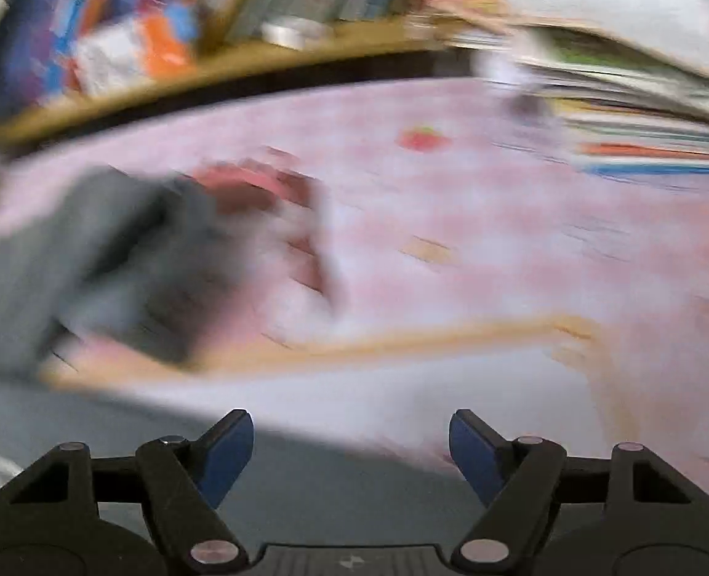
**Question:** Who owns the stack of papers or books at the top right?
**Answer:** Can't tell from the photo.

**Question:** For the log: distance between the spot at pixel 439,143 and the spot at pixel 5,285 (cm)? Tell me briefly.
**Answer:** The distance is about 41.2 cm.

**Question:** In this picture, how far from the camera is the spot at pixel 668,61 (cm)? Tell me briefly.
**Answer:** About 27.7 cm from the camera.

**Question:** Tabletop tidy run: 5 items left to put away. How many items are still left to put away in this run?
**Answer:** There are 5 items left to put away.

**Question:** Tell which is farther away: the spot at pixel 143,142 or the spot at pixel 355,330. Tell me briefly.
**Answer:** Probably the spot at pixel 143,142.

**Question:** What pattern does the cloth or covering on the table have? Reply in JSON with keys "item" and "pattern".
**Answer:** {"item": "table covering", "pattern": "checked"}

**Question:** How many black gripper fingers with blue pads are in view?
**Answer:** There are two gripper fingers with blue pads.

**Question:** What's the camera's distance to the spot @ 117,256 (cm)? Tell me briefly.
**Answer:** Depth: 28.0 cm.

